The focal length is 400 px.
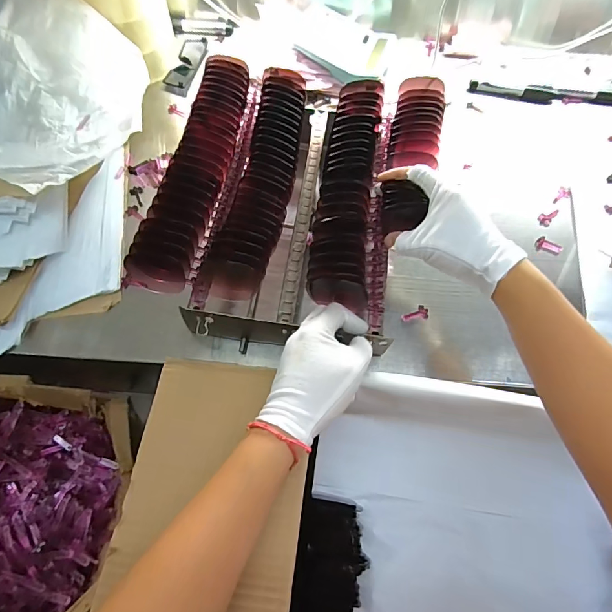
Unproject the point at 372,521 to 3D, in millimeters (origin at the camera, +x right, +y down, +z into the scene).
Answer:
(71, 231, 430)

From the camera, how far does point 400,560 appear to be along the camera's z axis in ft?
1.365

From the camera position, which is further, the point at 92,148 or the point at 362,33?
the point at 362,33

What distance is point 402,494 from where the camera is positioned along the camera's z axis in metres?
0.439

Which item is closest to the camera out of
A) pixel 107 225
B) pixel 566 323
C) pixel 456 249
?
pixel 566 323

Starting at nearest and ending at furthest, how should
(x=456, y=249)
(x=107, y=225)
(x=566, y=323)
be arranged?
1. (x=566, y=323)
2. (x=456, y=249)
3. (x=107, y=225)

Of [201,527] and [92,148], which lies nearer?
[201,527]

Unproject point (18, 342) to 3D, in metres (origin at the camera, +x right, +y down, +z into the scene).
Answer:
(-0.306, 0.039, 0.426)

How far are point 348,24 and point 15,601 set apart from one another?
2.783 ft

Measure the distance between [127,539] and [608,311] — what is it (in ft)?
1.814

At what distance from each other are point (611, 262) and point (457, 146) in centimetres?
25.1

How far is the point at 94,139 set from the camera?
1.501 ft

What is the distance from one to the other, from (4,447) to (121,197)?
1.036 feet

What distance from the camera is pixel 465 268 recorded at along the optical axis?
0.343 m

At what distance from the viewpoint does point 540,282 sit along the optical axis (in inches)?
12.30

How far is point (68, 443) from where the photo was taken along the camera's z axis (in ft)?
1.444

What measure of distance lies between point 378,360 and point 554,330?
178 millimetres

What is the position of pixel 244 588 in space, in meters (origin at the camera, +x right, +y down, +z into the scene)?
(-0.047, 0.215, 0.305)

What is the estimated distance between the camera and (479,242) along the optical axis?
0.334 metres

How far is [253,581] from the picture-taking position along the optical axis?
0.309 meters

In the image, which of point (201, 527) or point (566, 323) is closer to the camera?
point (201, 527)

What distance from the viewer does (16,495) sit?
41.7cm

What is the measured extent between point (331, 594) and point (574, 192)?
0.575m
